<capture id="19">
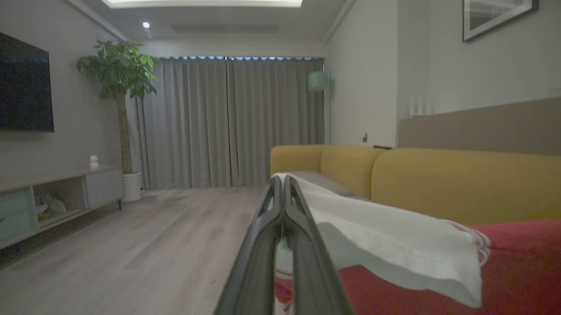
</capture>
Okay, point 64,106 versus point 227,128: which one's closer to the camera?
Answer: point 64,106
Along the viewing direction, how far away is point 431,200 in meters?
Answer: about 0.94 m
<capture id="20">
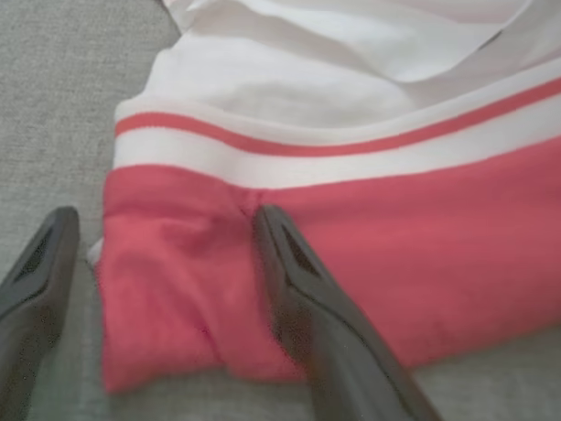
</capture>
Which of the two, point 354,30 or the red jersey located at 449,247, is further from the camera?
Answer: point 354,30
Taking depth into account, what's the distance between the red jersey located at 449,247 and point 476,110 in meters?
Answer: about 0.04 m
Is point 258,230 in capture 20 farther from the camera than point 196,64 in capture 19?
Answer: no
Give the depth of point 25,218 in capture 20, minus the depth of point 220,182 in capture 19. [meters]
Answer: -3.35 m
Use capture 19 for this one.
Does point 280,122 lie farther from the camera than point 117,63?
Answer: yes
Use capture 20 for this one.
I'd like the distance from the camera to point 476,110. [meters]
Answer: about 0.12 m
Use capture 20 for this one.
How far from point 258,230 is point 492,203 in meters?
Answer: about 0.05 m
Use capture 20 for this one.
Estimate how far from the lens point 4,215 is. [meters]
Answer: about 0.10 m
